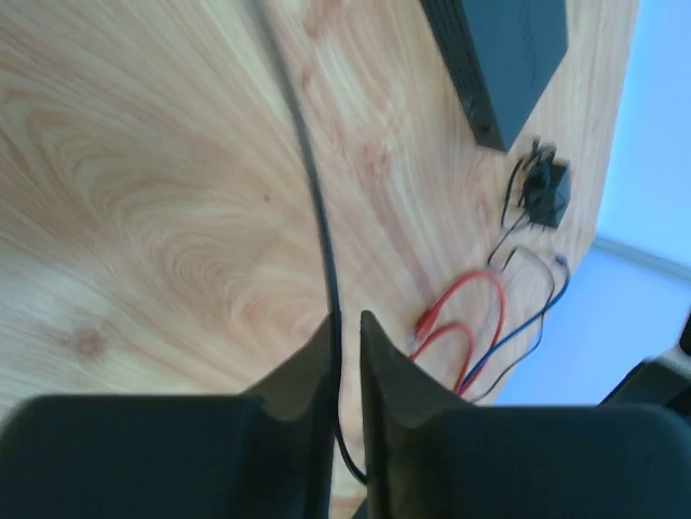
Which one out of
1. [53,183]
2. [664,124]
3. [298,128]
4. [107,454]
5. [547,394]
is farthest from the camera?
[547,394]

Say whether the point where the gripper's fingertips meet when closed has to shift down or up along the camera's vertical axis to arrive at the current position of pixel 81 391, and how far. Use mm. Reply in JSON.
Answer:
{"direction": "down", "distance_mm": 31}

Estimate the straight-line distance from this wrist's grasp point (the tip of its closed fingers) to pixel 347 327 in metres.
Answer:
0.02

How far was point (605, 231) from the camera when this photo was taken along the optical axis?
87.2cm

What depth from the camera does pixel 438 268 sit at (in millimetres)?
369

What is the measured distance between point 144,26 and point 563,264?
0.77 m

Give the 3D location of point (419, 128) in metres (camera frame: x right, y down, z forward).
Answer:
(0.042, -0.084, 0.263)

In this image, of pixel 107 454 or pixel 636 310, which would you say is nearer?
pixel 107 454

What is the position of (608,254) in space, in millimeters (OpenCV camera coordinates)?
(550, -17, 899)

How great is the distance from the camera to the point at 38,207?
0.13m

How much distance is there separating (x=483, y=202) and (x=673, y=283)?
694 mm

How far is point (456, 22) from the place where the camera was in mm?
216

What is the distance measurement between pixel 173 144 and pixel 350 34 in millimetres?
97

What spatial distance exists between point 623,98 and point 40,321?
724mm

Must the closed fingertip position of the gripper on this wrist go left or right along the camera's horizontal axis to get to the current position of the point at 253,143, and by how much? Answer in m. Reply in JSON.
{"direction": "left", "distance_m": 0.041}

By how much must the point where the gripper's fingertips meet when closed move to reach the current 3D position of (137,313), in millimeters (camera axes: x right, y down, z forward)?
(-86, 0, 21)

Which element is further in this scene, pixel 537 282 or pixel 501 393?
pixel 501 393

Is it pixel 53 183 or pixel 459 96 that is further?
pixel 459 96

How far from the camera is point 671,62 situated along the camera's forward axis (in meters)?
0.53

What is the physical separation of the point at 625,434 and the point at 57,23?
6.09 inches

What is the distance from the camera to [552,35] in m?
0.29

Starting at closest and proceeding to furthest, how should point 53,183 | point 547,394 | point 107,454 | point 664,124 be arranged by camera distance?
point 107,454
point 53,183
point 664,124
point 547,394

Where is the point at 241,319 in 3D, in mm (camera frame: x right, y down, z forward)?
(-57, 29, 216)

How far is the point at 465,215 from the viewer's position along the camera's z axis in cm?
36.5

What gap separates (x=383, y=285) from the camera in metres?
0.31

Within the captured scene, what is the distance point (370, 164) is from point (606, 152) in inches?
22.72

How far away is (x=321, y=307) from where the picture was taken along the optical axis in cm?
26.4
